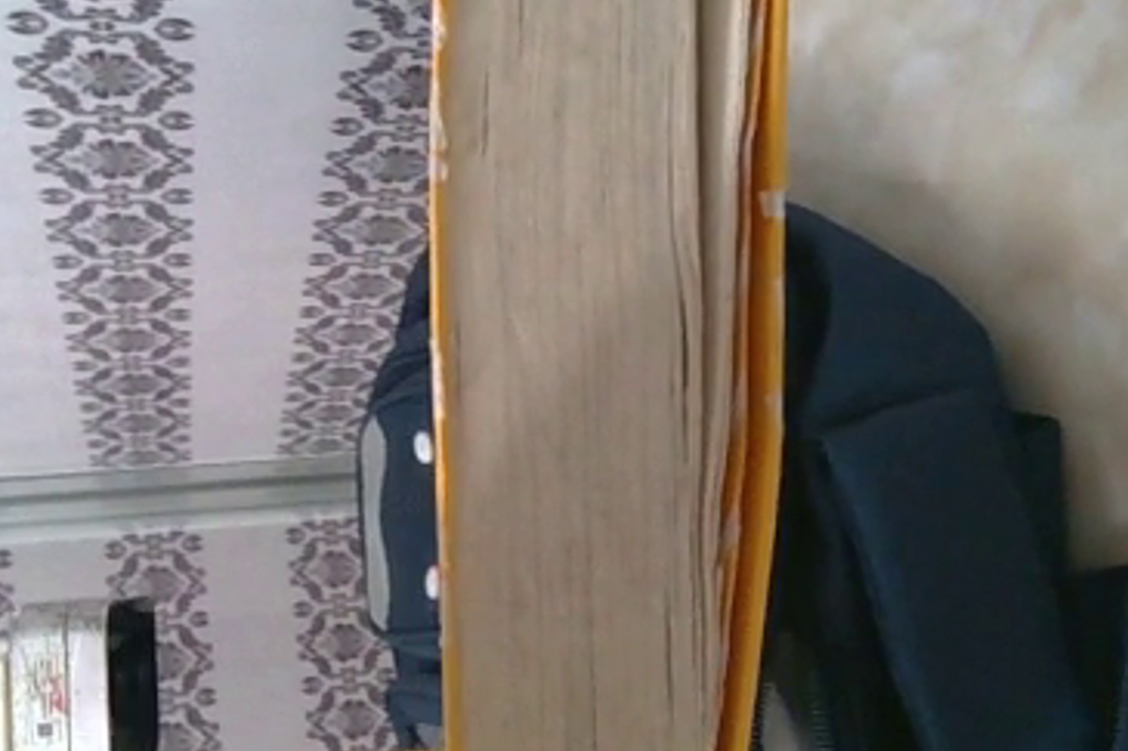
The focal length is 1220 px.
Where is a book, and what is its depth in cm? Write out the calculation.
Pixel: (567, 363)
Opposite edges: (441, 482), (775, 491)
Apparent size = sqrt((775 - 441)^2 + (491 - 482)^2) = 334 px
Real size: about 1.7 cm
Depth = focal length * real size / apparent size = 1220 * 1.7 / 334 = 6.2 cm
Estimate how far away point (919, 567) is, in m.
0.250
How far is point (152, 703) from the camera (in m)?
0.303
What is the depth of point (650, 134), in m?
0.058
